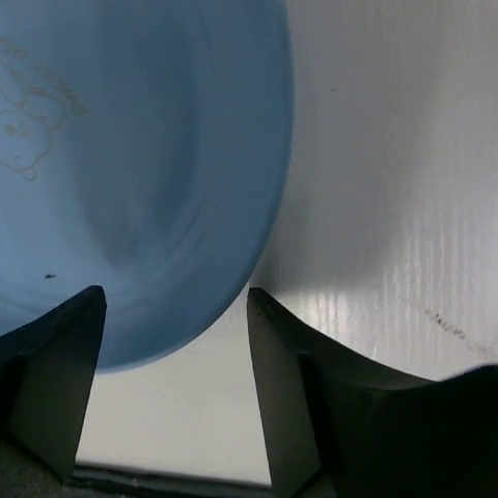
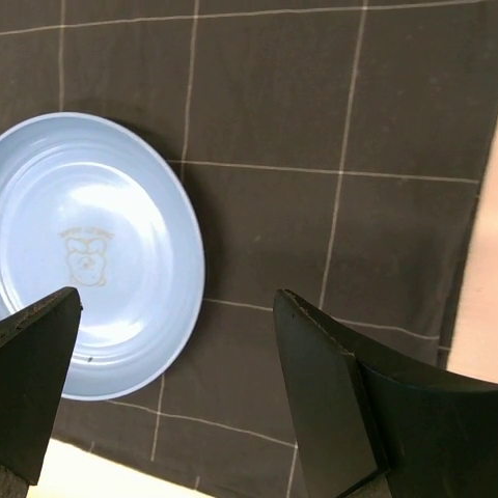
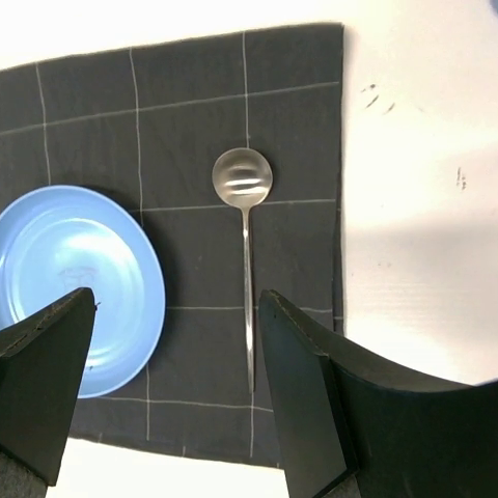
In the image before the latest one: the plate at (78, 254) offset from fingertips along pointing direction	108 millimetres
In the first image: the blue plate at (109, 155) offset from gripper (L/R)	left 23 millimetres
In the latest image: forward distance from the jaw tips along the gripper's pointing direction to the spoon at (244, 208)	166 millimetres
